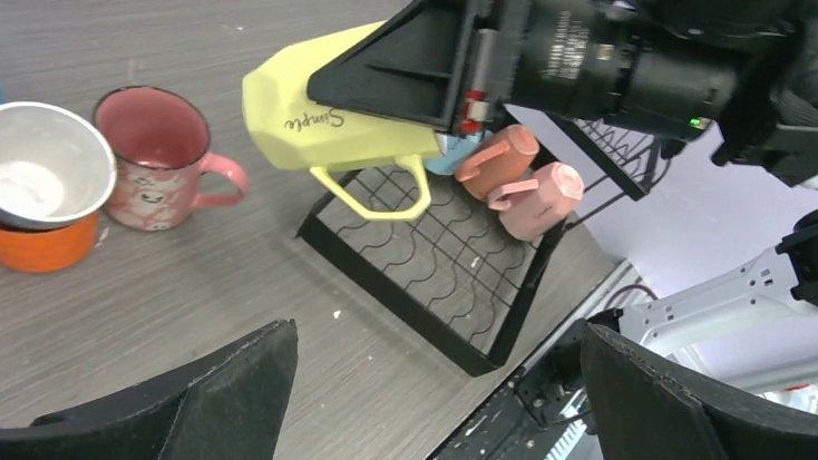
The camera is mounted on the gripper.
<question>If the camera rolled a half turn around its lens axis, which side of the image would the orange ceramic mug @ column 30, row 251 be on, right or left?
[1] left
[2] right</question>
<answer>[2]</answer>
<question>If I add a logo on one half, which half makes it overlap the pink ghost-printed ceramic mug @ column 152, row 125, left or right?
[1] right
[2] left</question>
<answer>[2]</answer>
<question>Does the orange ceramic mug @ column 30, row 251 appear somewhere other than left of the photo's centre?
[1] yes
[2] no</question>
<answer>[2]</answer>
<question>With y pointing up, when moving the mouse from the orange ceramic mug @ column 30, row 251 to the pink ghost-printed ceramic mug @ column 152, row 125, is the vertical offset negative or positive?
[1] positive
[2] negative</question>
<answer>[1]</answer>
